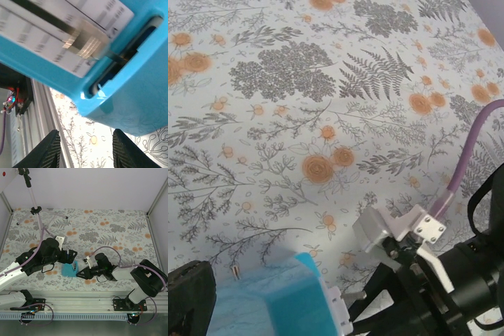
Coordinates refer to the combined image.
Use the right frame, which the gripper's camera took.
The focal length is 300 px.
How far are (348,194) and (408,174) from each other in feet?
0.320

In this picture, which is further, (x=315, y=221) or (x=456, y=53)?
(x=456, y=53)

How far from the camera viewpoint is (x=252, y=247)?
0.321 m

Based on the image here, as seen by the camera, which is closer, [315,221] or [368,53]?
[315,221]

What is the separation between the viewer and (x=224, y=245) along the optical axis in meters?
0.314

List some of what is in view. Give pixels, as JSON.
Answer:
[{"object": "metronome", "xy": [271, 302]}]

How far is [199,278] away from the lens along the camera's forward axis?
8.9 centimetres

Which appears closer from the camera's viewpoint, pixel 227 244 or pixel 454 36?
pixel 227 244

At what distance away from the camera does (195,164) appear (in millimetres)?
337

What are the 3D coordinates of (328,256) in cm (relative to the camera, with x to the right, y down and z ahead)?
(-0.9, 9.9, 34.1)

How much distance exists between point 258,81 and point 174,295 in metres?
0.364

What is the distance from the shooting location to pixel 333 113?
0.422 m

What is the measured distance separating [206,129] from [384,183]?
0.228m

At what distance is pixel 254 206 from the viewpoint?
1.111ft

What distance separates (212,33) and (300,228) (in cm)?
28.7

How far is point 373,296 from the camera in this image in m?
0.273

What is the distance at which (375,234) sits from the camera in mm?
220

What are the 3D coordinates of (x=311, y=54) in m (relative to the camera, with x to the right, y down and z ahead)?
(-0.036, -0.170, 0.453)
